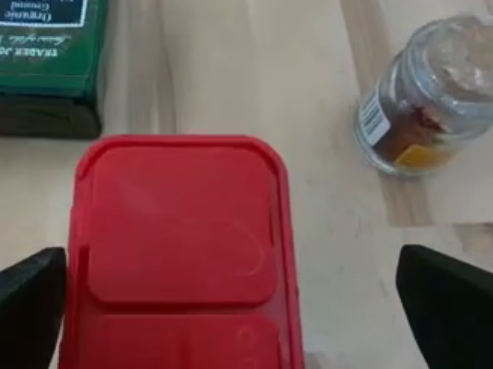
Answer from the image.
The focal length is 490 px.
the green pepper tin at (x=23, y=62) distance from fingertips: 11 cm
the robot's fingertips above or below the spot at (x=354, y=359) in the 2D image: above
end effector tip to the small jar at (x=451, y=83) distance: 10 cm
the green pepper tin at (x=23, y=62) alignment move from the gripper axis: left: 7 cm; up: 4 cm
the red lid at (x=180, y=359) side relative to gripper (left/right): left
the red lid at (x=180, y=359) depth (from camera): 9 cm
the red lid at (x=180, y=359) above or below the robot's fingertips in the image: below
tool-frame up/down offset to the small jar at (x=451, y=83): up: 3 cm
